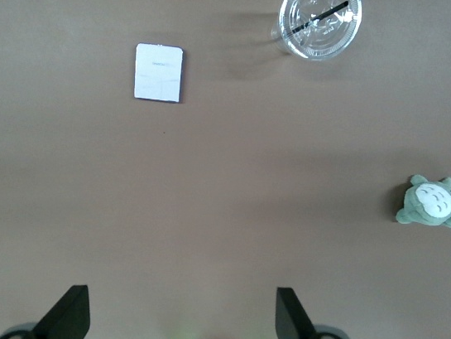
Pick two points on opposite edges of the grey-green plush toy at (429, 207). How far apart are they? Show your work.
True span ≈ 7.6 cm
Opposite edges: (428, 225), (433, 182)
Apparent span = √((433 − 428)² + (225 − 182)²) = 43 px
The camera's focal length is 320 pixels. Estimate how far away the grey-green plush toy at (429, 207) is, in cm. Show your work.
Distance = focal length × true span ÷ apparent span = 320 × 7.6 ÷ 43 = 56.6 cm
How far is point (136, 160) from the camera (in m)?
0.57
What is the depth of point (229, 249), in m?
0.63
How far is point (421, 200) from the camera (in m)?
0.55
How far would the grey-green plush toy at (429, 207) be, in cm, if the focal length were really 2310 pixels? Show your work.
Distance = focal length × true span ÷ apparent span = 2310 × 7.6 ÷ 43 = 408.3 cm
